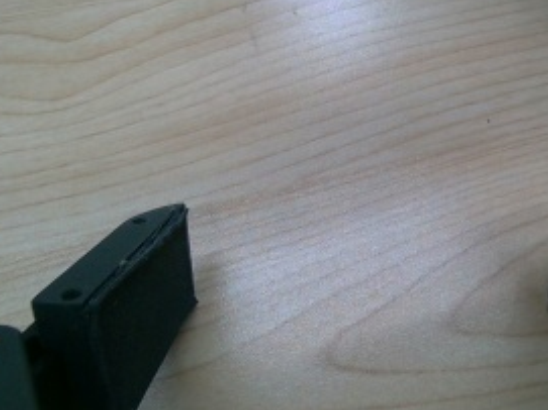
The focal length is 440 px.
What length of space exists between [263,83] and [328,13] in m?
0.037

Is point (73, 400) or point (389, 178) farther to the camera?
point (389, 178)

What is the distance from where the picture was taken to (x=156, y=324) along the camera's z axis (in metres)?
0.070

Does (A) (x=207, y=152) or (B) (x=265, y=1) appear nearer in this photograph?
(A) (x=207, y=152)

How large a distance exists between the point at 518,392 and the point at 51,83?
150 mm

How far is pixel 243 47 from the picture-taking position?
0.461 ft

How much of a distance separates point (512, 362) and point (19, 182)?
129 mm

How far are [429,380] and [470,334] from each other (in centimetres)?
1.4

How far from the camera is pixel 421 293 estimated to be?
9.7 cm

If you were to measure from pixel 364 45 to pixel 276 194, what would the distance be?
0.197 feet

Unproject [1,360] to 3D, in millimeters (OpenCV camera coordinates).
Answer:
(-31, 18, 54)

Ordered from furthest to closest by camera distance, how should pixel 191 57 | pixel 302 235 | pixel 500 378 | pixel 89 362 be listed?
pixel 191 57 → pixel 302 235 → pixel 500 378 → pixel 89 362

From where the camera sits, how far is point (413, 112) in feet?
0.399

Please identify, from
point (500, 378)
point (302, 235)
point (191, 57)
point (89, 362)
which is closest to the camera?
point (89, 362)

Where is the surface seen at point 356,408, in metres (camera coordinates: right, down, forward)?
(0.017, 0.042, 0.087)

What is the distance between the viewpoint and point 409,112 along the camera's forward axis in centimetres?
12.2

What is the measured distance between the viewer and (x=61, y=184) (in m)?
0.122

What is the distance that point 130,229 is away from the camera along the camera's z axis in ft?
0.243

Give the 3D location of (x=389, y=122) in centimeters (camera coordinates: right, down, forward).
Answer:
(3.3, -2.3, 12.1)

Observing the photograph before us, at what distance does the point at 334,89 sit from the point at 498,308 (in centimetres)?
7.5

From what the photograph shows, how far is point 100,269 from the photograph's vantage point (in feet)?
0.207

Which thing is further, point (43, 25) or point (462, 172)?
point (43, 25)

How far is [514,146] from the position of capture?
112 millimetres
